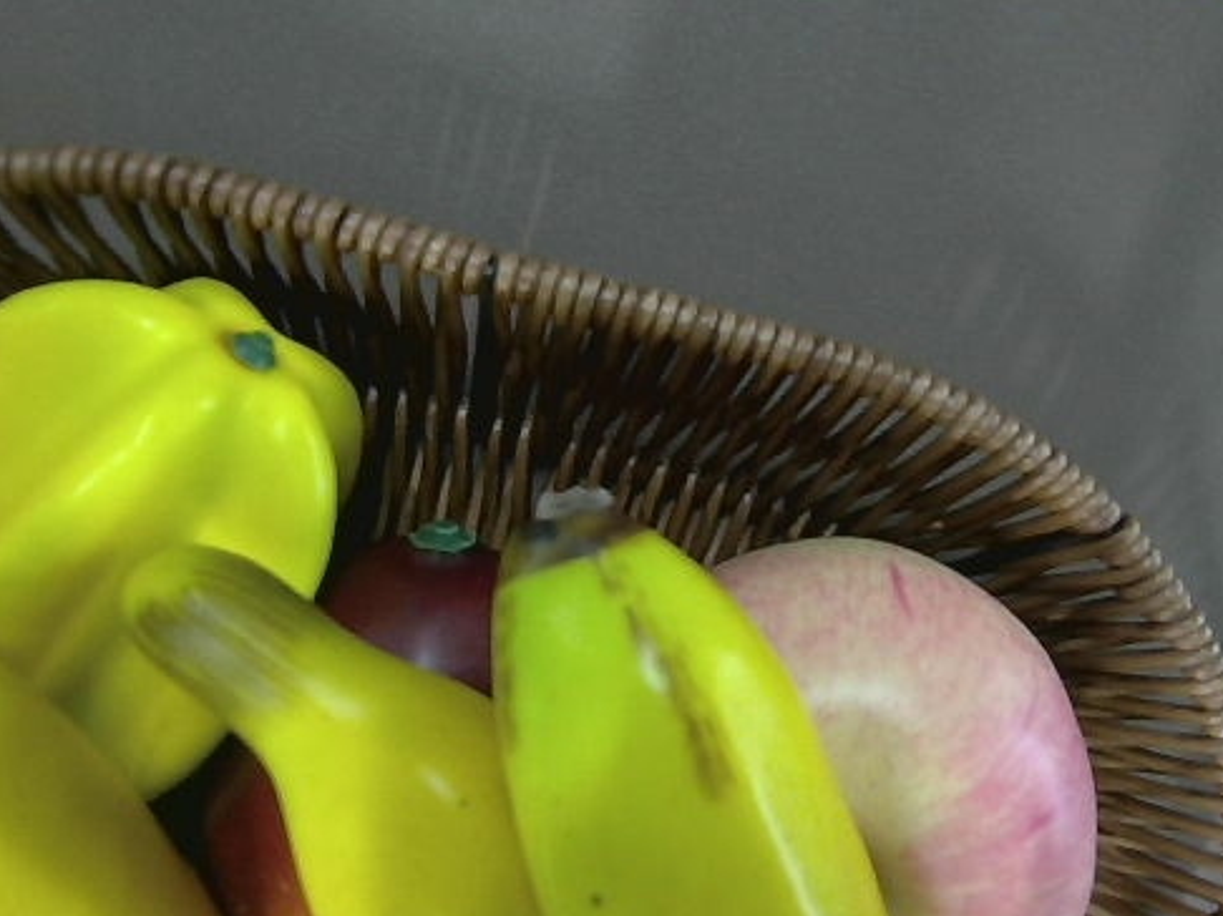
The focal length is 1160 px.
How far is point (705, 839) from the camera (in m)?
0.122
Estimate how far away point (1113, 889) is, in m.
0.228
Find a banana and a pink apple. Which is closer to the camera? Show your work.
Banana: pixel (703, 874), depth ≈ 12.1 cm
Pink apple: pixel (937, 698), depth ≈ 15.9 cm
Depths: 12.1 < 15.9
Closer: banana
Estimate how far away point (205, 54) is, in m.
0.206
